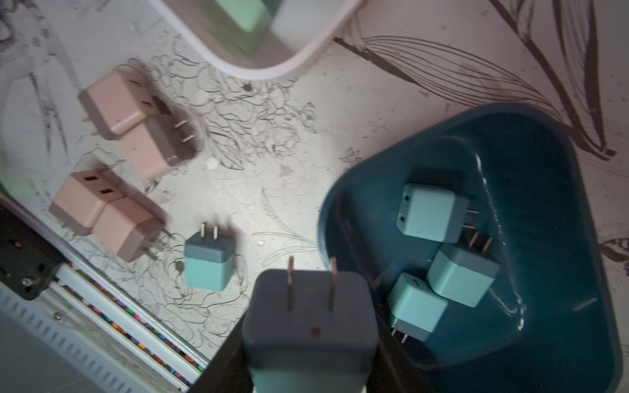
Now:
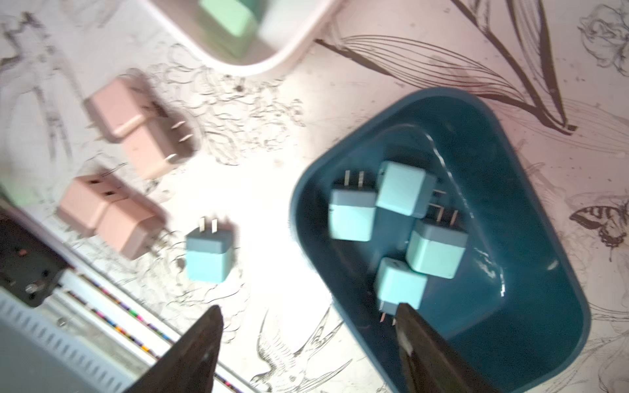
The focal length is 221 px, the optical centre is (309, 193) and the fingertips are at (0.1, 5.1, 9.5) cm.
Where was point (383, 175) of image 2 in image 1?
[408, 201]
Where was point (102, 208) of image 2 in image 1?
[99, 207]
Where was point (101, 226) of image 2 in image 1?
[98, 225]
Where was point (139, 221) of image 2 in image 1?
[137, 223]
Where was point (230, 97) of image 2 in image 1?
[237, 96]
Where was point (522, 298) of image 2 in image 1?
[541, 335]
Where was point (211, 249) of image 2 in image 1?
[210, 258]
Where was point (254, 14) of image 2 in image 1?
[268, 7]
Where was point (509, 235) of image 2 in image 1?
[541, 270]
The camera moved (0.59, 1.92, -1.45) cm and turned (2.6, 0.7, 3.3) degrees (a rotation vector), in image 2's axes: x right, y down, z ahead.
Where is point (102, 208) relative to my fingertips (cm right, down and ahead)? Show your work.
Match in image 1: (99, 207)
Lens distortion: small
Without the rotation = (99, 207) rotated by (-2.6, -0.7, -3.3) degrees = (94, 230)
Disparity in y = 230 - 208 = 22 px
Pixels from centre = 230 - 193 = 37 px
Depth = (focal length · move down - pixels from centre · move ahead) / disparity = (221 · 1.92 - 37 · (-1.45)) / 22 = (424.32 - (-53.65)) / 22 = 477.97 / 22 = 21.7 cm
Right of the camera = (x - centre x) · depth / focal length = (102 - 309) · 21.7 / 221 = -20.3 cm
Down from the camera = (y - centre y) · depth / focal length = (208 - 193) · 21.7 / 221 = 1.5 cm
Offset = (right, down, depth) - fingertips = (-20.3, 1.5, 21.7) - (0.1, 5.1, 9.5) = (-20.4, -3.6, 12.2) cm
Would the fingertips close on that exact spot? no
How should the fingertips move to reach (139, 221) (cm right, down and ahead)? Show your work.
Match in image 1: (137, 223)
Lens distortion: small
Without the rotation = (137, 223) rotated by (-2.6, -0.7, -3.3) degrees = (134, 244)
Disparity in y = 244 - 221 = 23 px
Pixels from centre = 244 - 193 = 51 px
Depth = (focal length · move down - pixels from centre · move ahead) / disparity = (221 · 1.92 - 51 · (-1.45)) / 23 = (424.32 - (-73.95)) / 23 = 498.27 / 23 = 21.7 cm
Right of the camera = (x - centre x) · depth / focal length = (139 - 309) · 21.7 / 221 = -16.7 cm
Down from the camera = (y - centre y) · depth / focal length = (221 - 193) · 21.7 / 221 = 2.7 cm
Offset = (right, down, depth) - fingertips = (-16.7, 2.7, 21.7) - (0.1, 5.1, 9.5) = (-16.8, -2.4, 12.2) cm
Would the fingertips close on that exact spot? no
